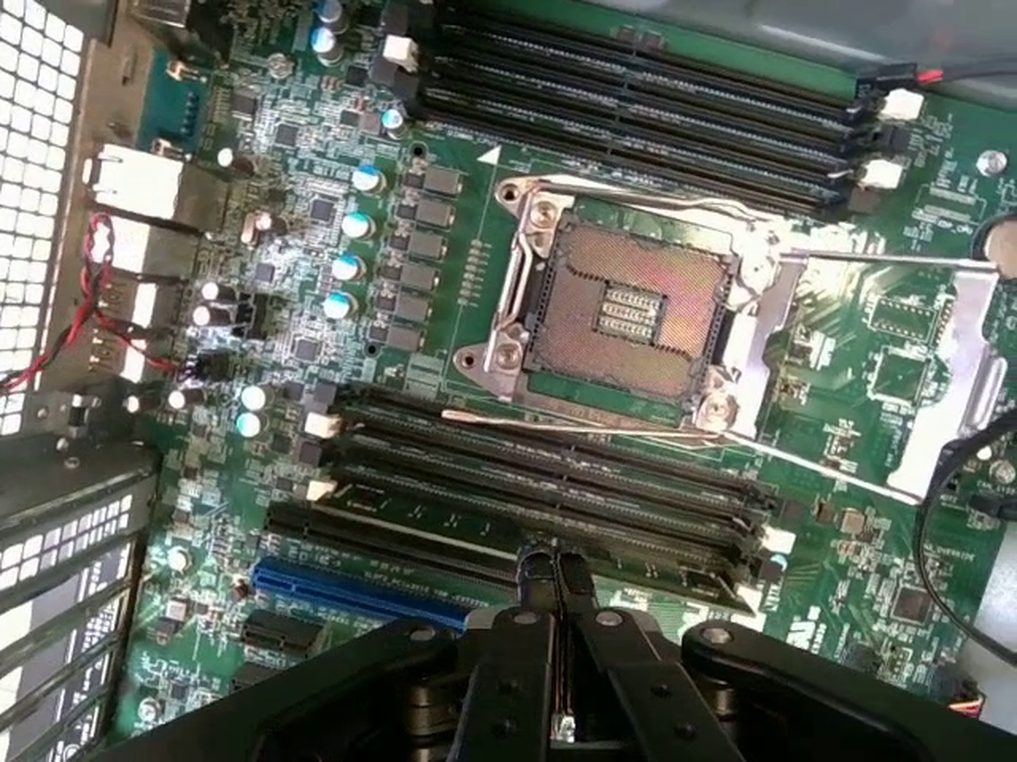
(1) In a Ken Burns effect going from the empty CPU socket to the ram, does the view drift left or right?
Solution: Left
(2) Suppose the empty CPU socket stays put and the ram gets nudged away from it. Seen from the camera, does the ram slide right or left?
Solution: Left
